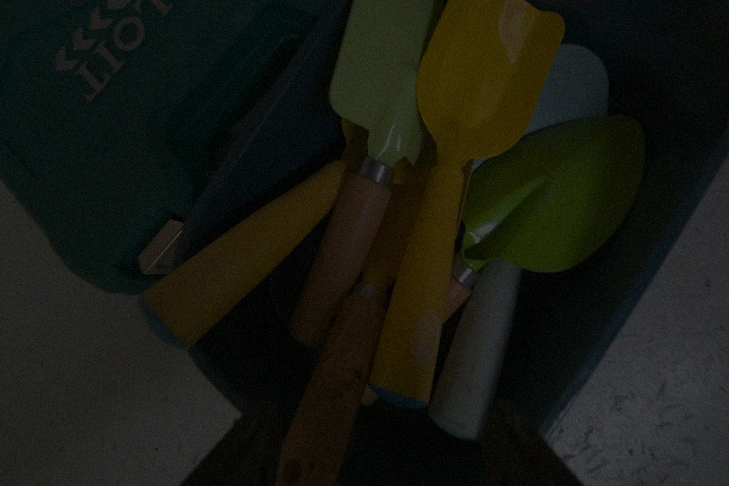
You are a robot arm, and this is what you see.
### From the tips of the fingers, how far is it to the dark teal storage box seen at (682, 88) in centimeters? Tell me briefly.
I estimate 19cm.

